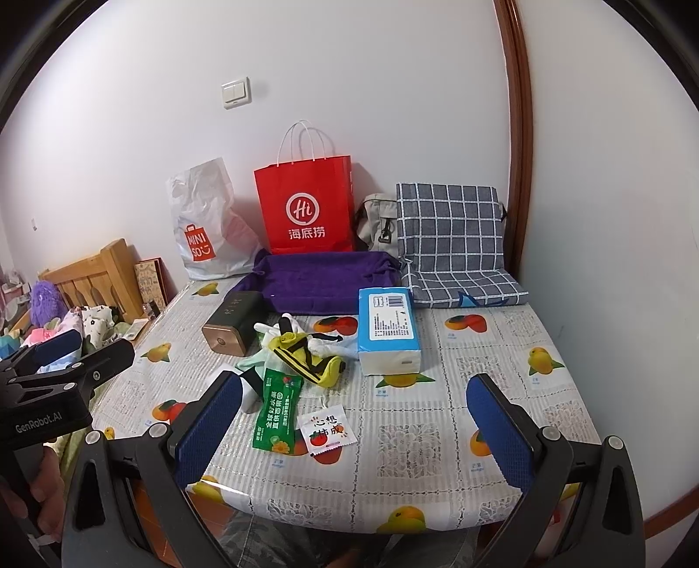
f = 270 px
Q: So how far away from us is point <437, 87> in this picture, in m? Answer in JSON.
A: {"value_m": 0.54}
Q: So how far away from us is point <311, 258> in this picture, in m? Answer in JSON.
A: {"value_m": 0.69}
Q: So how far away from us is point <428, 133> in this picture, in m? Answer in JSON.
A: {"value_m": 0.62}
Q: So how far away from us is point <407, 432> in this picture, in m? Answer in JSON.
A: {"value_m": 0.31}
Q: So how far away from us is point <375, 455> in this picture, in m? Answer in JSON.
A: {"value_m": 0.29}
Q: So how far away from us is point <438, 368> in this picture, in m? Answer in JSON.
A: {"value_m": 0.40}
